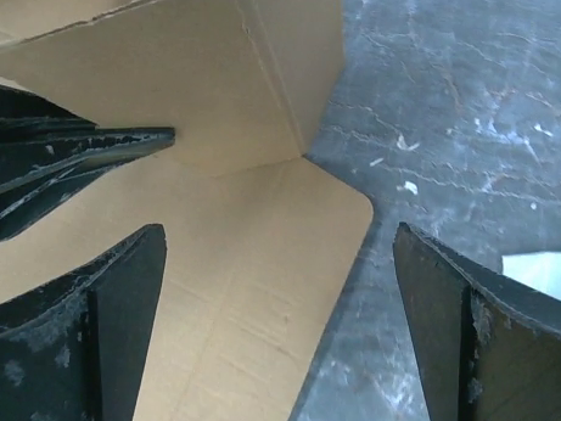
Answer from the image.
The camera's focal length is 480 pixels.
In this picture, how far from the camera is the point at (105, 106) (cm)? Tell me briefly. Seen from the camera, the point at (105, 106) lies at a depth of 15.1 centimetres.
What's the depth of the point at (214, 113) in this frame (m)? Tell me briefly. From where the picture was taken, the point at (214, 113) is about 0.175 metres away.
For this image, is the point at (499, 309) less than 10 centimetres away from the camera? Yes.
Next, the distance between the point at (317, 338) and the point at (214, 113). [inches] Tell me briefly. The point at (317, 338) and the point at (214, 113) sit about 5.4 inches from each other.
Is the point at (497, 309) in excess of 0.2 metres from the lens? No.
